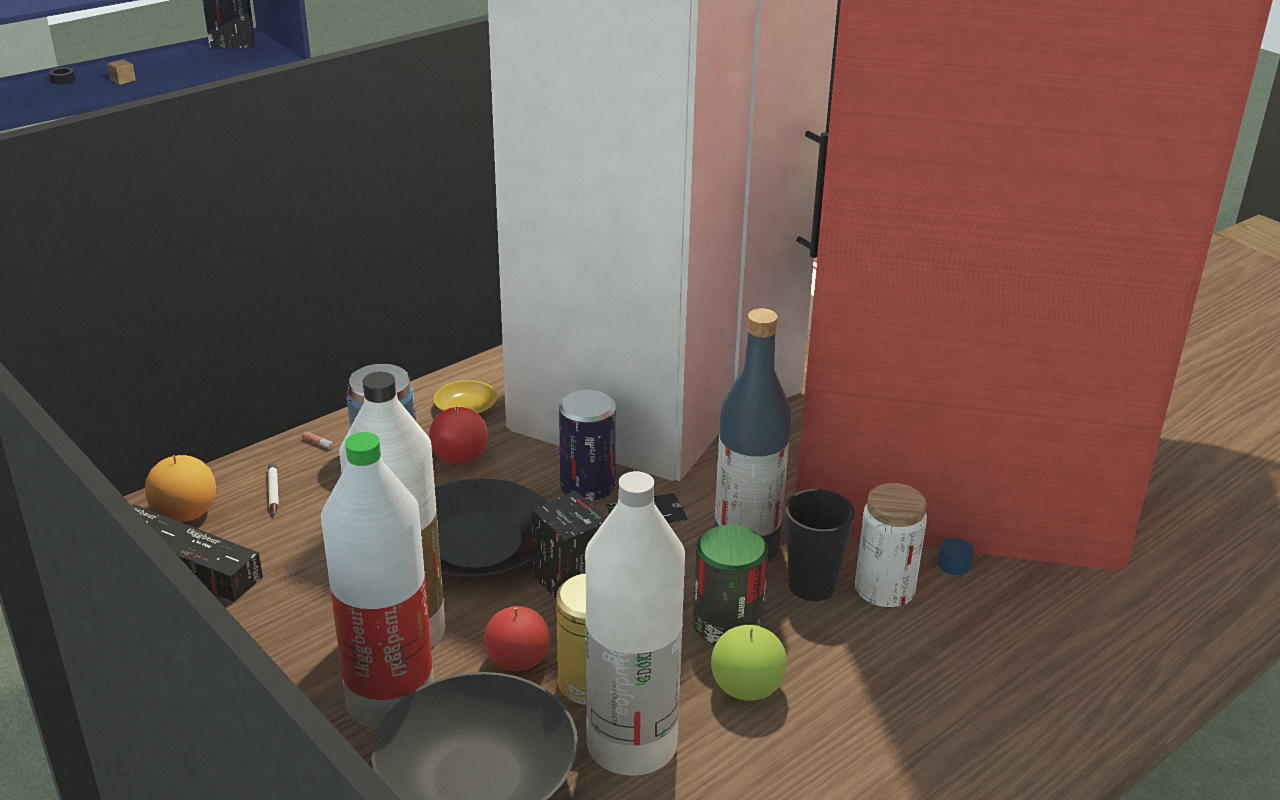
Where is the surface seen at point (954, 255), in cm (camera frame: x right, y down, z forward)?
(31.7, -14.5, 145.2)

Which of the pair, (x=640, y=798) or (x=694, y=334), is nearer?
(x=640, y=798)

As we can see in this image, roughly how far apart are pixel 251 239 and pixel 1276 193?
2618 millimetres

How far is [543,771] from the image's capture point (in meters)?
1.347

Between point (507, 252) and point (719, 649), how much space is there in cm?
55.1

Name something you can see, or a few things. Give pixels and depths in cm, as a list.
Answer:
- pen (273, 487): 171.1 cm
- jar (891, 545): 151.0 cm

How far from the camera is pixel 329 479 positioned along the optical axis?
1.744 meters

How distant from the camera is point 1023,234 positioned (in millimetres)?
1426

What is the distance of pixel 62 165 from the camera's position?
1.744m

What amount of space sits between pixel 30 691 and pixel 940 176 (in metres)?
1.461

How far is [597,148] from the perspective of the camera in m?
1.564

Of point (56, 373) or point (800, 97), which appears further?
point (56, 373)

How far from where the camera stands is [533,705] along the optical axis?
1393 millimetres

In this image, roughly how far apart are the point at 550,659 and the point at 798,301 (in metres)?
0.597

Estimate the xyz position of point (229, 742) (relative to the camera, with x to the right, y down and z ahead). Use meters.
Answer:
(-0.368, 0.307, 1.292)

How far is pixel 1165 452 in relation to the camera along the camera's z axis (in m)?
1.818

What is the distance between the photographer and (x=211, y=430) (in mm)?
2054
